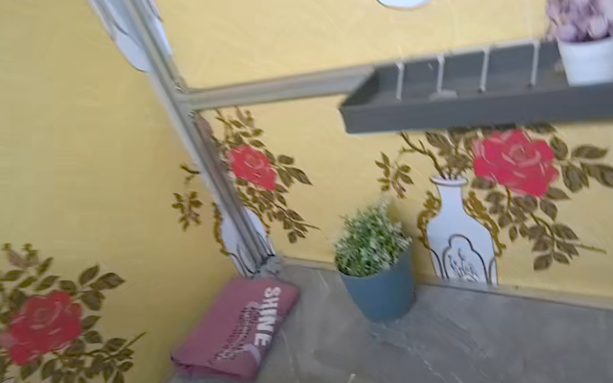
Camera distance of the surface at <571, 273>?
Approximately 74.1 centimeters.
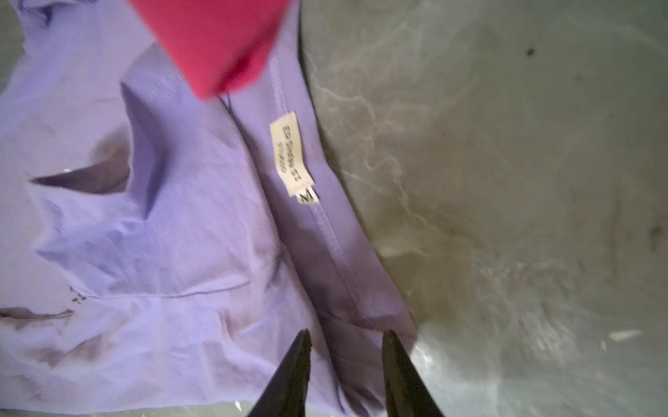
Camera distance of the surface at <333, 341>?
Approximately 12.1 centimeters.
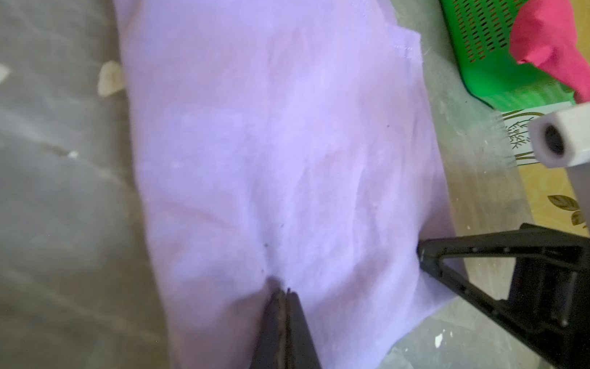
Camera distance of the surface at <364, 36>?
Approximately 15.6 centimeters.
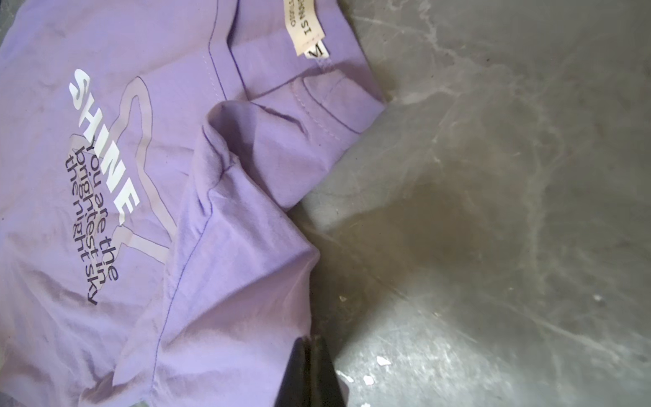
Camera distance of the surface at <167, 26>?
Approximately 17.8 centimeters.
